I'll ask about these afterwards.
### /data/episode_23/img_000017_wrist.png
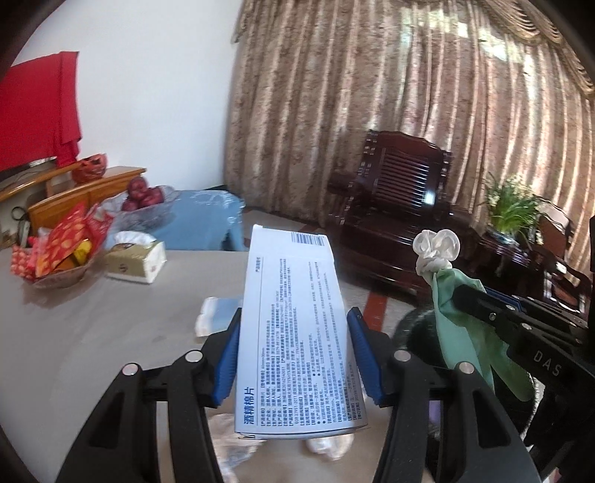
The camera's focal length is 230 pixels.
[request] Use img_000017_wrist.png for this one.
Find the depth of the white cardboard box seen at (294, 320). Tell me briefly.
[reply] About 107 millimetres.
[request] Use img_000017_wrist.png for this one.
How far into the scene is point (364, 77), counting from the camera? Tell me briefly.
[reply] 1449 millimetres or so.
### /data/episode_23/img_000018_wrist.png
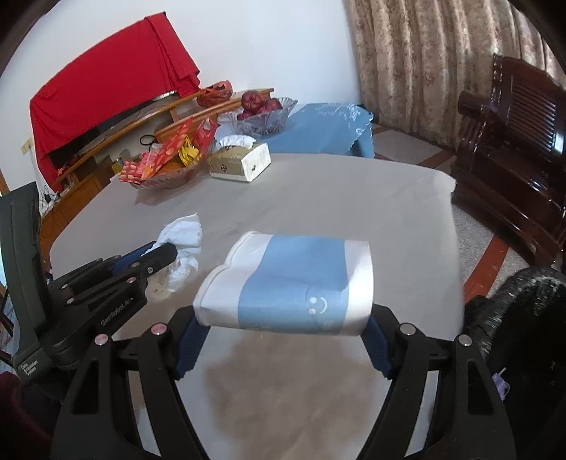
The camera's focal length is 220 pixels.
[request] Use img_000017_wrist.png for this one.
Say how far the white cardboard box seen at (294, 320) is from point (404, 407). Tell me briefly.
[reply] Around 67 millimetres.
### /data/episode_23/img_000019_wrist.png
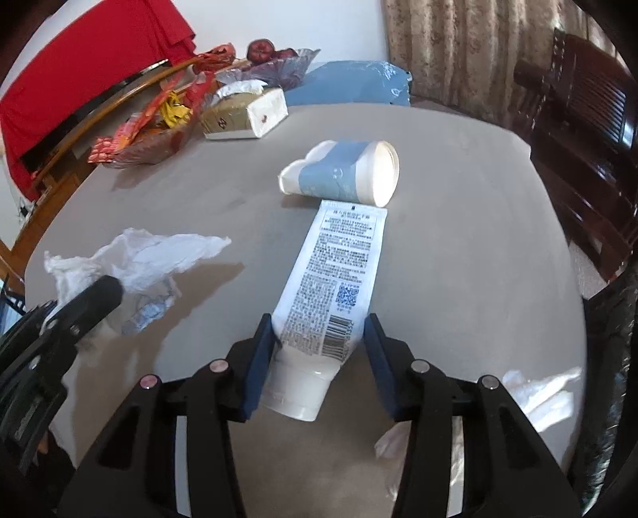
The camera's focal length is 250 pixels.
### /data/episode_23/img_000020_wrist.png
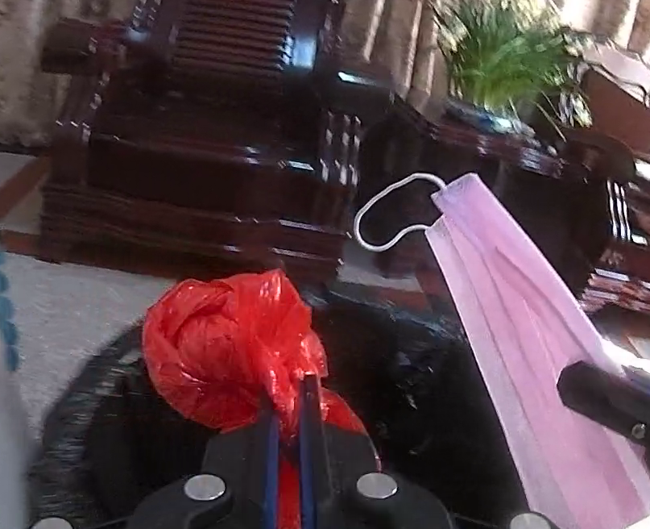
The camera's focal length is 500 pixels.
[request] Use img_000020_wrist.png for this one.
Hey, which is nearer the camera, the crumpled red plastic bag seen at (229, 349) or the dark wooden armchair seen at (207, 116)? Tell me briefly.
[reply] Should be the crumpled red plastic bag.
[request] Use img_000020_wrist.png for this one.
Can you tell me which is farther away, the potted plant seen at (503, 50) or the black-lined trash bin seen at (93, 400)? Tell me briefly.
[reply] Farther: the potted plant
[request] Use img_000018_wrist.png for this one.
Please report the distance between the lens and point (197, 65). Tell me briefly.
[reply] 1175 millimetres from the camera.
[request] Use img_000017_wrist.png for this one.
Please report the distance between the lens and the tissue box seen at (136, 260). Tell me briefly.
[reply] 345 millimetres, roughly.
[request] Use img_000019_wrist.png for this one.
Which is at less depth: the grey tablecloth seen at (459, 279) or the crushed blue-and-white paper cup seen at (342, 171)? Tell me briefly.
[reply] It looks like the grey tablecloth is nearer.
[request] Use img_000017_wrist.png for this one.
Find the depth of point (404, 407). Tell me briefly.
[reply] Approximately 51 millimetres.
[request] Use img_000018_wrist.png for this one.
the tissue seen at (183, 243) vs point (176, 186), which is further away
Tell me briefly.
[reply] Point (176, 186) is the more distant one.
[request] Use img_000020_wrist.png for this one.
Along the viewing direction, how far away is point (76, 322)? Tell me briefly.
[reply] 996 millimetres or so.
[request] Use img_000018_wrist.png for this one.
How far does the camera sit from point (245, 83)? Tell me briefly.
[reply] That's 1459 millimetres.
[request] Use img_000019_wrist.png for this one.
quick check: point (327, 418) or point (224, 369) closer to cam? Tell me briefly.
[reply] Point (224, 369) is the nearer one.
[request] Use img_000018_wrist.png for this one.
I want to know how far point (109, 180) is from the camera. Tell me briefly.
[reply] 1140 millimetres.
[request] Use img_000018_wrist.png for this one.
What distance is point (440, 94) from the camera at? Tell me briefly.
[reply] About 1146 millimetres from the camera.
